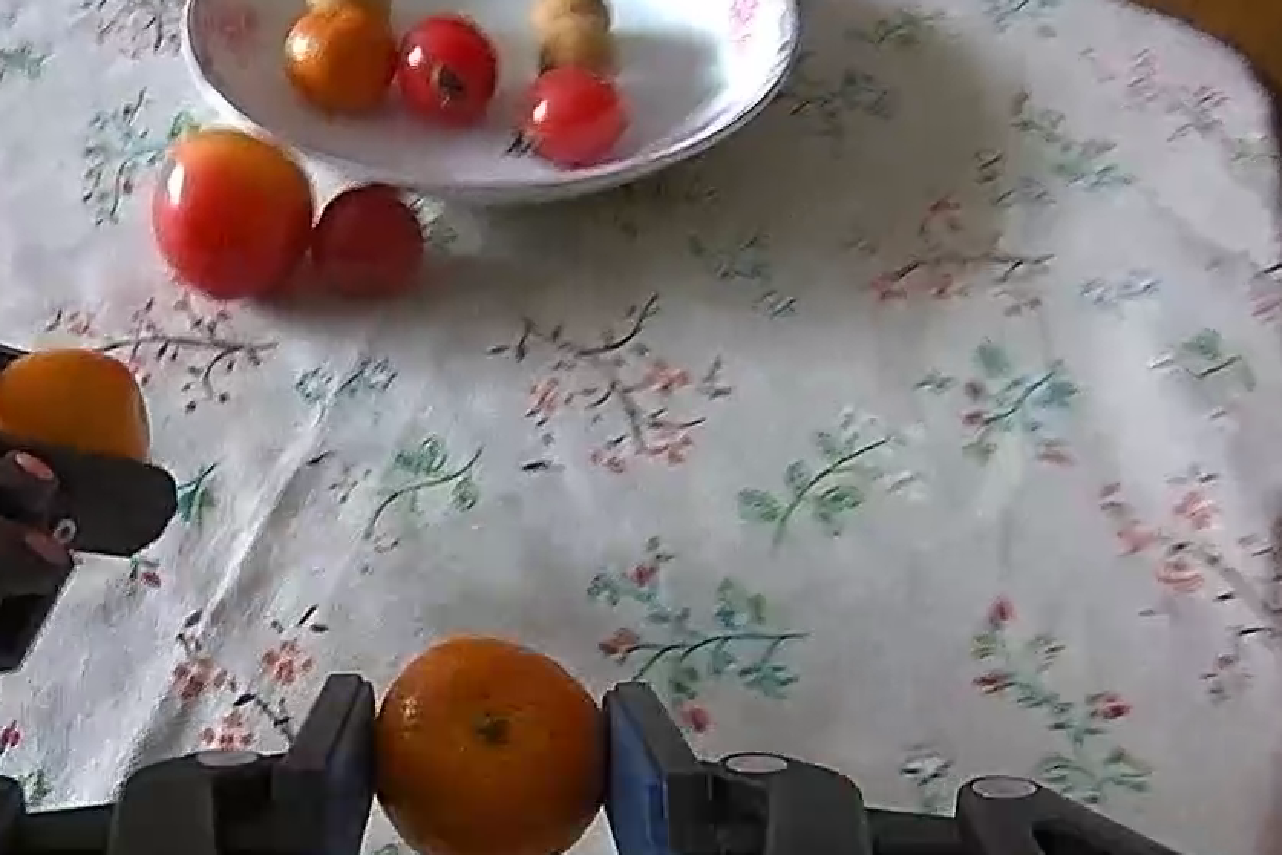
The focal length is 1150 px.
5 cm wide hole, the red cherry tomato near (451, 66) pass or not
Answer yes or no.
yes
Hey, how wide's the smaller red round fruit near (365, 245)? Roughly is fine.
Looks like 3 cm.
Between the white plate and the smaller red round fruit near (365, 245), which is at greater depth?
The white plate sits farther back.
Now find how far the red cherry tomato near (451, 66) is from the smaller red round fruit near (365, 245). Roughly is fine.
Approximately 6 cm.
